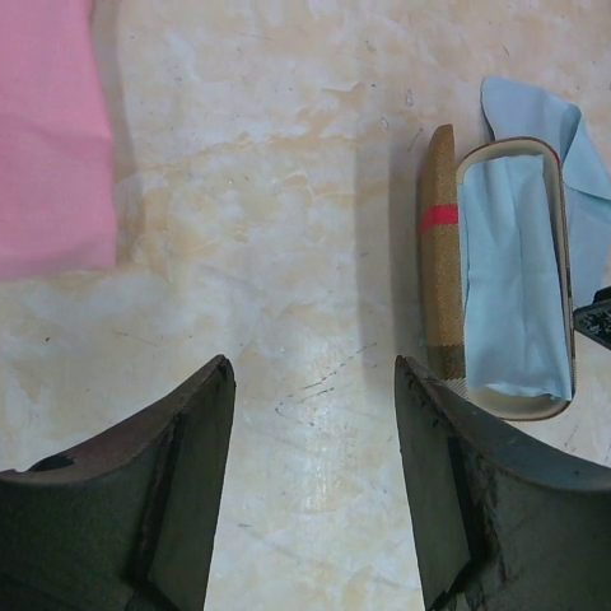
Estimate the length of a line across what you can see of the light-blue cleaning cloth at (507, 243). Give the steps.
Actual size ~ 13.4 cm
Edges: (500, 158), (520, 394)
Apparent size = sqrt((520 - 500)**2 + (394 - 158)**2) = 237 px
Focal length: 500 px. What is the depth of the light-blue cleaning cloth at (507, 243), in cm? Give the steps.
Depth = focal length * actual size / apparent size = 500 * 13.4 / 237 = 28.3 cm
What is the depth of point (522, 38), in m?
0.339
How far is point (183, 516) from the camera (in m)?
0.094
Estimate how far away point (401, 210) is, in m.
0.293
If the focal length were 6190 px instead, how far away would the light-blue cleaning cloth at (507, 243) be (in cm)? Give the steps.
Depth = focal length * actual size / apparent size = 6190 * 13.4 / 237 = 350.0 cm
